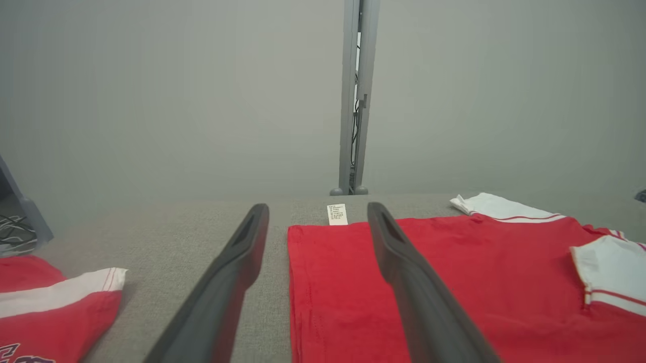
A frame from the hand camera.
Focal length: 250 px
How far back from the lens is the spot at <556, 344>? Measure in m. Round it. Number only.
0.18
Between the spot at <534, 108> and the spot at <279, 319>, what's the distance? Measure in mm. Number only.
820
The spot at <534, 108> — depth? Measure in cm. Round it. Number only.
65
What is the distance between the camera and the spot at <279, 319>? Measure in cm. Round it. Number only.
22
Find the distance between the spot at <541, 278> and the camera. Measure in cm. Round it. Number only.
24
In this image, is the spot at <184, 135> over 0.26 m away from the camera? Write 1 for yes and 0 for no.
1
